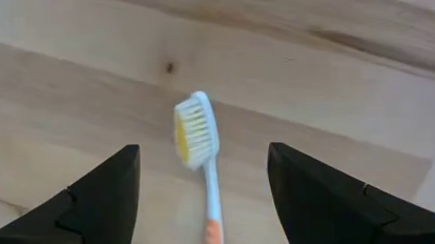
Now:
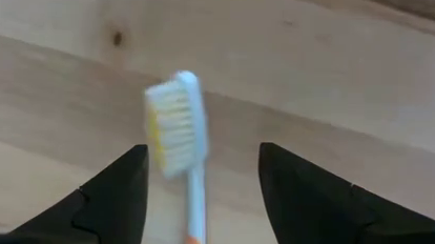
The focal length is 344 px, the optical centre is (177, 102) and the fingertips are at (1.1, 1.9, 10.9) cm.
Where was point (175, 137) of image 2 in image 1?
[195, 138]
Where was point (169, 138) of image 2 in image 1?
[191, 139]
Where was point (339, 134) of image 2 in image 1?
[324, 135]
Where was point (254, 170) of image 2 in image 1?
[261, 164]
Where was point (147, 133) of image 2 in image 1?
[177, 136]
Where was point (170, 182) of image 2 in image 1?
[196, 175]
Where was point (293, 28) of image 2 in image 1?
[291, 62]
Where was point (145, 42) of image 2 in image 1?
[189, 71]
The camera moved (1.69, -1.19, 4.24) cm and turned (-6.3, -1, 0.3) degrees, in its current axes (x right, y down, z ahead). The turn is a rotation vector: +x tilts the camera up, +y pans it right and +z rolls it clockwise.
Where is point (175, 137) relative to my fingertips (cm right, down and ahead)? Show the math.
Match in image 1: (195, 138)
Lens distortion: small
With the camera's turn undone = (195, 138) rotated by (6.3, 1, -0.3) degrees = (201, 100)
Parallax in y = 100 - 137 = -37 px
Pixels from centre = 100 - 102 = -2 px
Depth = (focal length * move down - pixels from centre * move ahead) / parallax = (344 * (-1.19) - (-2) * 4.24) / (-37) = (-409.36 - (-8.48)) / (-37) = -400.88 / (-37) = 10.8 cm
Right of the camera = (x - centre x) * depth / focal length = (175 - 177) * 10.8 / 344 = -0.1 cm
Down from the camera = (y - centre y) * depth / focal length = (137 - 102) * 10.8 / 344 = 1.1 cm
From the fingertips = (right, down, depth) - fingertips = (-0.1, 1.1, 10.8) - (1.1, 1.9, 10.9) = (-1.2, -0.8, -0.1) cm
Would the fingertips close on that exact spot? yes
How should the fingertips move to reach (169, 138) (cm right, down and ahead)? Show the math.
Match in image 1: (191, 139)
Lens distortion: small
With the camera's turn undone = (191, 139) rotated by (6.3, 1, -0.3) degrees = (197, 101)
Parallax in y = 101 - 138 = -37 px
Pixels from centre = 101 - 102 = -1 px
Depth = (focal length * move down - pixels from centre * move ahead) / parallax = (344 * (-1.19) - (-1) * 4.24) / (-37) = (-409.36 - (-4.24)) / (-37) = -405.12 / (-37) = 10.9 cm
Right of the camera = (x - centre x) * depth / focal length = (169 - 177) * 10.9 / 344 = -0.3 cm
Down from the camera = (y - centre y) * depth / focal length = (138 - 102) * 10.9 / 344 = 1.1 cm
From the fingertips = (right, down, depth) - fingertips = (-0.3, 1.1, 10.9) - (1.1, 1.9, 10.9) = (-1.4, -0.8, 0.0) cm
Would the fingertips close on that exact spot? yes
